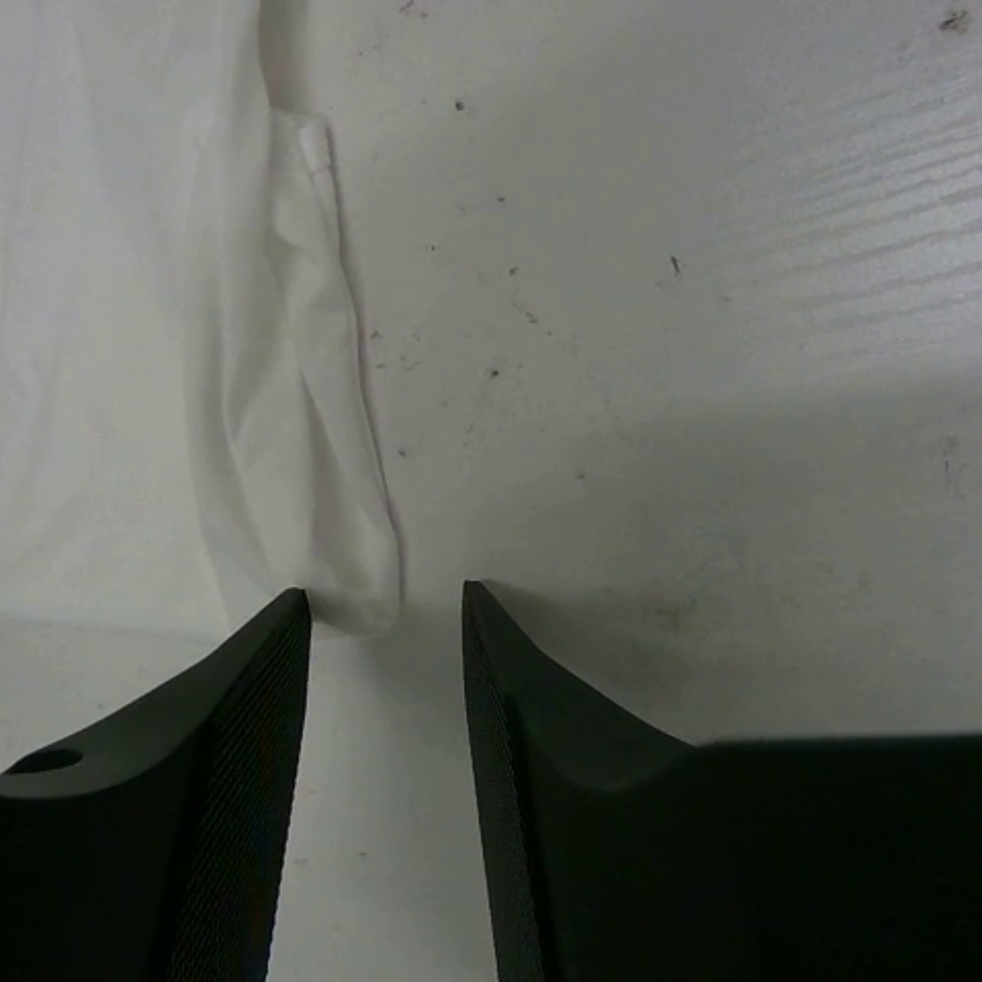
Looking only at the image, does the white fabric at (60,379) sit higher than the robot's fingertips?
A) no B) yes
B
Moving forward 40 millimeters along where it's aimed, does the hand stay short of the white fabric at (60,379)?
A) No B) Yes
B
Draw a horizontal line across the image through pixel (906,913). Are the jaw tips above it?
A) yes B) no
A
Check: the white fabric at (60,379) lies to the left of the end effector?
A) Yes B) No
A
